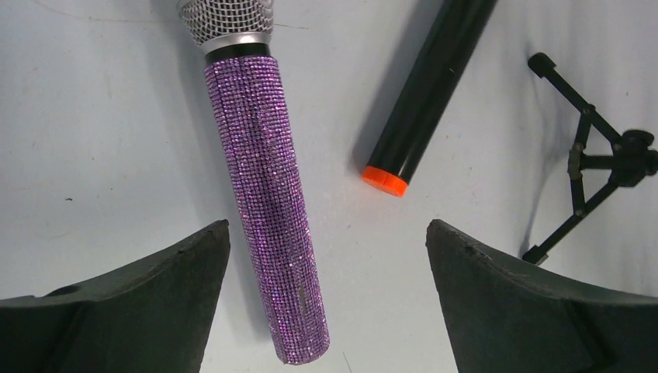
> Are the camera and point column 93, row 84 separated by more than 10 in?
No
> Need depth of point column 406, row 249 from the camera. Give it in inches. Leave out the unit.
10.6
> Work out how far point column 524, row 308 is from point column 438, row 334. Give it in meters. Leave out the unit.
0.243
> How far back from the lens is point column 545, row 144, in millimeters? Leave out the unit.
328
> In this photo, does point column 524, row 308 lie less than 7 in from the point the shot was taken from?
Yes
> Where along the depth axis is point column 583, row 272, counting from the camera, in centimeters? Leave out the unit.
36.7
